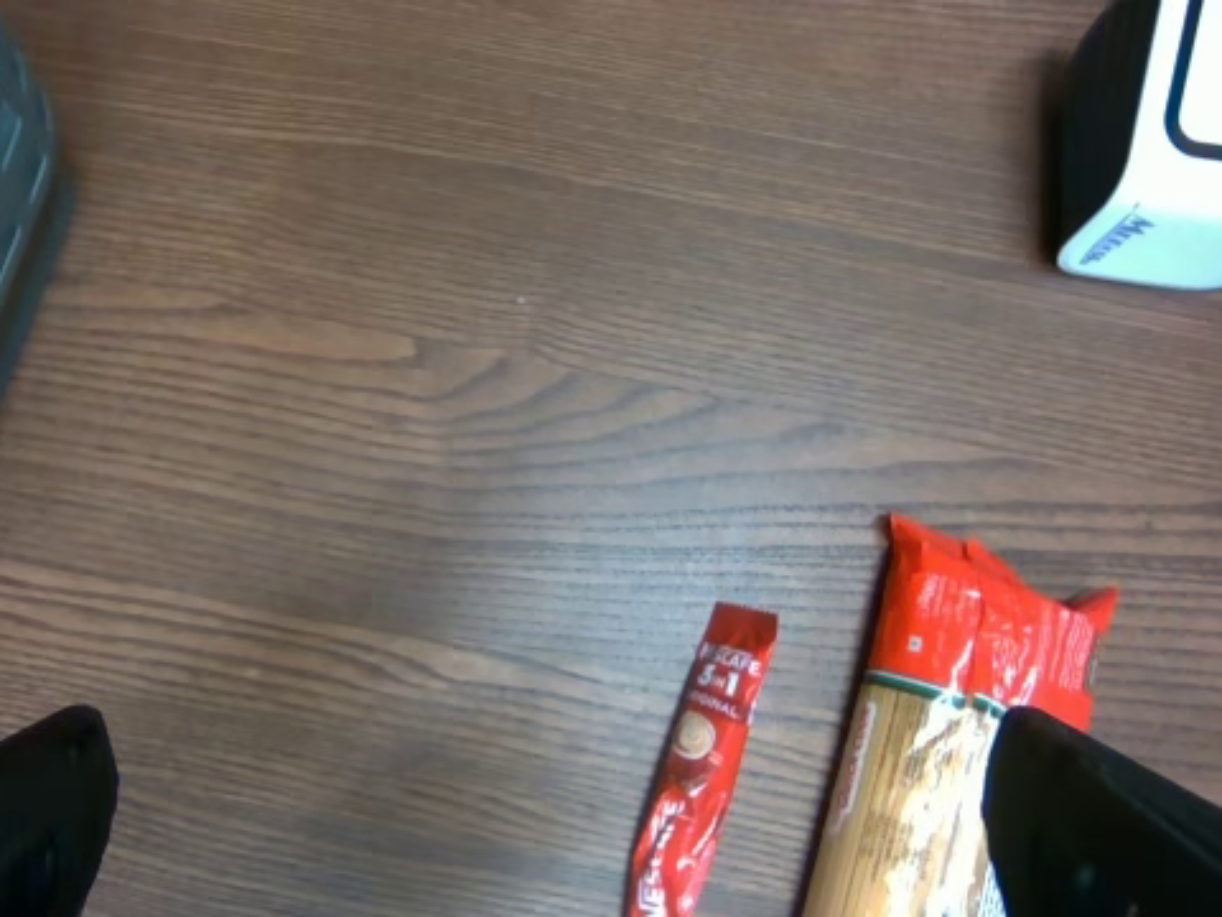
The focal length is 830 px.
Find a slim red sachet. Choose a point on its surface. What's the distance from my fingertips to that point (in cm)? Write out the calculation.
Where the fingertips would meet: at (532, 754), depth ≈ 9.5 cm
Slim red sachet: at (673, 854), depth ≈ 30.5 cm
Ahead = object depth − fingertip depth = 30.5 − 9.5 = 21.0 cm
Right of the fingertips ≈ 5.0 cm
Down from the fingertips ≈ 11.2 cm
Distance = √(ahead² + right² + down²) = √(21.0² + 5.0² + 11.2²) = 24.3 cm
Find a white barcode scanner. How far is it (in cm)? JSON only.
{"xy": [1205, 123], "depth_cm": 32.0}
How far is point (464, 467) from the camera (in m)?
0.343
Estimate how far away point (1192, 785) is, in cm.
33.1
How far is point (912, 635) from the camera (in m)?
0.314
